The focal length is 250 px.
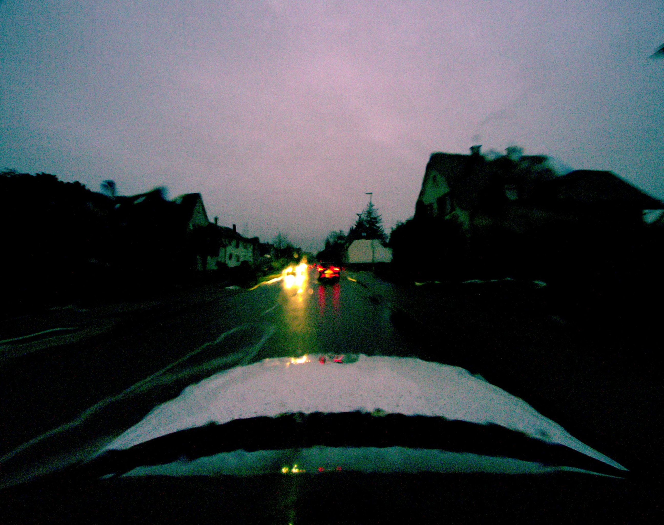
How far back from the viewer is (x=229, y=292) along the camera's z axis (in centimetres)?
1522

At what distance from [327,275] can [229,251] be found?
115 feet

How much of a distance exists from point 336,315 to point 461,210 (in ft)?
47.7

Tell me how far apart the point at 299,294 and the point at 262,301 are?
2.53 meters

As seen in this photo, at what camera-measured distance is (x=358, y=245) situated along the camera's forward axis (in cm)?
6214

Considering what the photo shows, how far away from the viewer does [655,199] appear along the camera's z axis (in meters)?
19.2

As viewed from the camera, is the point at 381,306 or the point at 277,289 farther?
the point at 277,289

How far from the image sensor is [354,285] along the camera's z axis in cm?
6198

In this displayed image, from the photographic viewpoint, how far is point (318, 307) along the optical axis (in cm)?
872

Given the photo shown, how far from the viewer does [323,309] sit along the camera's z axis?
818 centimetres

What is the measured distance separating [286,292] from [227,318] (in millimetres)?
5933

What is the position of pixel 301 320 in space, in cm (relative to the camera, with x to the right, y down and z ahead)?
(-99, 165, 694)

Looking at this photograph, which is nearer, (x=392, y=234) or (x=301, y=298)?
(x=301, y=298)

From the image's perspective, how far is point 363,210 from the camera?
991 inches

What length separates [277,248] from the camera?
227ft

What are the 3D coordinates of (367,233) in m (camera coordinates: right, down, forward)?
(7.88, -6.87, 63.29)

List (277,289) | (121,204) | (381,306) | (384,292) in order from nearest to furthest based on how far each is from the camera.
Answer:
(381,306)
(384,292)
(277,289)
(121,204)

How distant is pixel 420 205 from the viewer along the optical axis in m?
21.4

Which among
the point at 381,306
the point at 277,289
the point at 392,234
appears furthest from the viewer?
the point at 392,234

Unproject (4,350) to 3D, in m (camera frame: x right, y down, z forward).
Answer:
(-6.45, 1.71, 4.82)

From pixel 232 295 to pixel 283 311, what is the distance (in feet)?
24.0

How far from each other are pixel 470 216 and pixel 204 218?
27.5 meters

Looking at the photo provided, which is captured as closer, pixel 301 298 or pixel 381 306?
pixel 381 306
